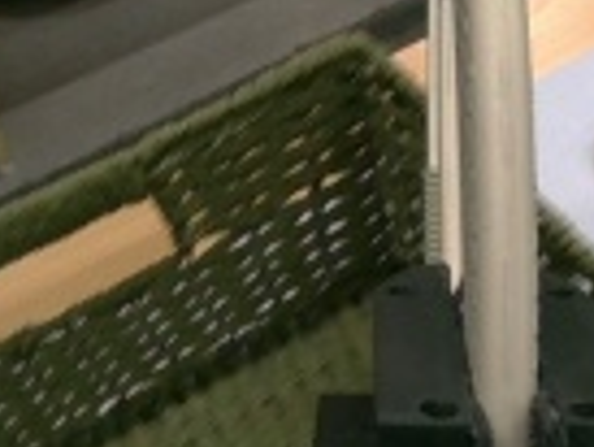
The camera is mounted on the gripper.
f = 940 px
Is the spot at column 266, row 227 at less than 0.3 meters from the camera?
No.
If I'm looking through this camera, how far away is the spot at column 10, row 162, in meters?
1.54
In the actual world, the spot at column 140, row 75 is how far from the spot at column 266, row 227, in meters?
1.34
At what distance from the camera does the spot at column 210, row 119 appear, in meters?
0.33
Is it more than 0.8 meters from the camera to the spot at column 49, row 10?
Yes.
